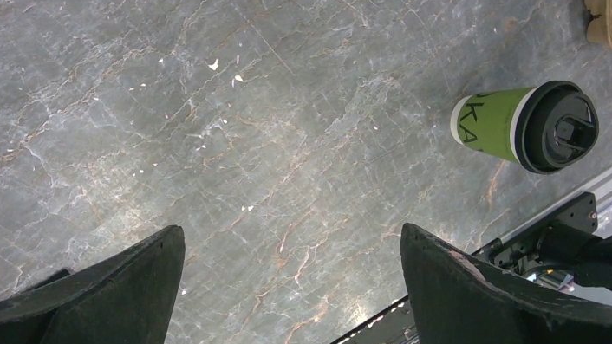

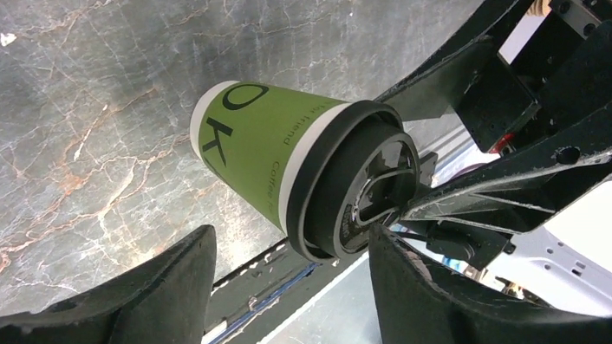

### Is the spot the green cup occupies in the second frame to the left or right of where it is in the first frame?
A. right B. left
B

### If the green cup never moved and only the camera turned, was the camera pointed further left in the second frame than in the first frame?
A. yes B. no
B

